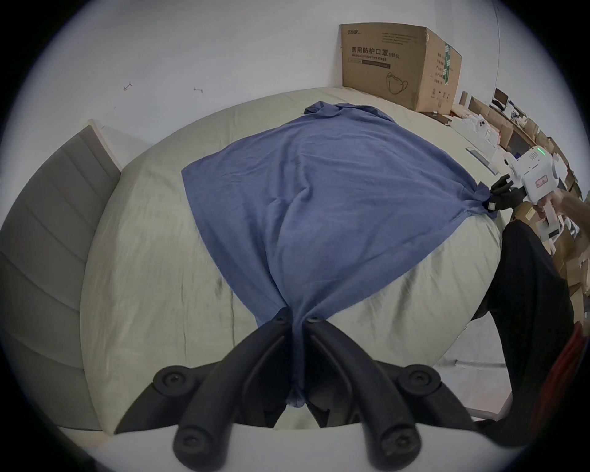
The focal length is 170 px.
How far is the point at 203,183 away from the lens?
33.6 cm

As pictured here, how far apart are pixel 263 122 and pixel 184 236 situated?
45.4 centimetres

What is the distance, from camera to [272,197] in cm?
27.8

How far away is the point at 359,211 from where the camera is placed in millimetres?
247

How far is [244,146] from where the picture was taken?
40.3 centimetres

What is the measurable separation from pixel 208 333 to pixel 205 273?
85 millimetres

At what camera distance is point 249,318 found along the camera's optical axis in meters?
0.18

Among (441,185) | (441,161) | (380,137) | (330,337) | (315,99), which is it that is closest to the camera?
(330,337)

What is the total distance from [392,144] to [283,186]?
311mm

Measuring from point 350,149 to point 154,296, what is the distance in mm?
474

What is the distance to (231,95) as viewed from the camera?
2.294 ft

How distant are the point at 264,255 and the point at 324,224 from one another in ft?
0.29

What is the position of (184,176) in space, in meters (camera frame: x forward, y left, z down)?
(0.369, 0.279, -0.153)

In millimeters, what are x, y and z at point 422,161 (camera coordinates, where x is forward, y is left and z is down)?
(316, -299, -177)

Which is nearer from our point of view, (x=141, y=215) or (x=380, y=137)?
(x=141, y=215)

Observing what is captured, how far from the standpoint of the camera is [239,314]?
189 mm

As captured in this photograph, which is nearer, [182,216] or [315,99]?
[182,216]

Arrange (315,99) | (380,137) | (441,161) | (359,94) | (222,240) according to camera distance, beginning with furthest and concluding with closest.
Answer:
1. (359,94)
2. (315,99)
3. (380,137)
4. (441,161)
5. (222,240)

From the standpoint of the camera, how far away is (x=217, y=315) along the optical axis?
18.8cm

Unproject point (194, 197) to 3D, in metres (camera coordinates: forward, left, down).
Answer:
(0.315, 0.205, -0.081)

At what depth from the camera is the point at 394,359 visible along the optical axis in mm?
140

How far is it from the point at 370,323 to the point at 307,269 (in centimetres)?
9.7

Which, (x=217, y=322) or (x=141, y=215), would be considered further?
(x=141, y=215)
